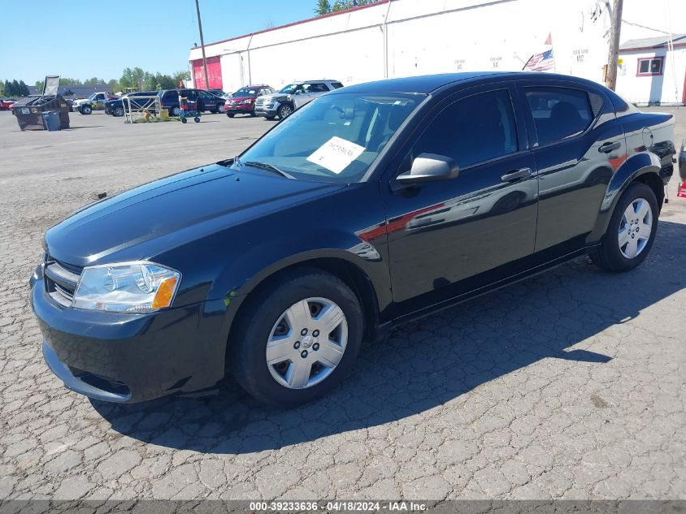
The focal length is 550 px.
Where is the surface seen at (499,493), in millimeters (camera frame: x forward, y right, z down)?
(2446, 691, 1044)

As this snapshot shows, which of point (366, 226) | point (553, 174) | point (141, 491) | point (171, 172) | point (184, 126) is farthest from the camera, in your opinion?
point (184, 126)

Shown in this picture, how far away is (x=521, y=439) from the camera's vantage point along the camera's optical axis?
279cm

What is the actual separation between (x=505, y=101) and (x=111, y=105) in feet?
142

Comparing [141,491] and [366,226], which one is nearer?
[141,491]

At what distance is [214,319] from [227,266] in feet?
0.87

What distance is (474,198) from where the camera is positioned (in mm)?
3542

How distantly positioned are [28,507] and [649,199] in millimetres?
4982

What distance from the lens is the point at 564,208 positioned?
4095 millimetres

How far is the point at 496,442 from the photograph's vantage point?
2776mm

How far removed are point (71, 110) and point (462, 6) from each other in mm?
37309

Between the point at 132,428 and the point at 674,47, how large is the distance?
26.8 meters

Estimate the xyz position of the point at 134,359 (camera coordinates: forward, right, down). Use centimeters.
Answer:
(261, -98, 48)

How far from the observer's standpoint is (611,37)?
1955 centimetres

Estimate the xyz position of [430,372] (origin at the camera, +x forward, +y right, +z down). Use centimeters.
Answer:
(346, 55, 72)

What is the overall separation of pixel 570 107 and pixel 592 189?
658mm

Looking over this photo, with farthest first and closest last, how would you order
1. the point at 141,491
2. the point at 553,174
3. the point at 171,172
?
1. the point at 171,172
2. the point at 553,174
3. the point at 141,491

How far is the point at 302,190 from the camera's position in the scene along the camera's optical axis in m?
3.21

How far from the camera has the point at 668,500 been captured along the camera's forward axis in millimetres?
2366

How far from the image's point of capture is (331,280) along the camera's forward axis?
9.98ft

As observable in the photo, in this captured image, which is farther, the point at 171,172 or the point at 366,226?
the point at 171,172

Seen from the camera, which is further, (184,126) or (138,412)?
(184,126)

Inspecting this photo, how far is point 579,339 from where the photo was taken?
12.4ft
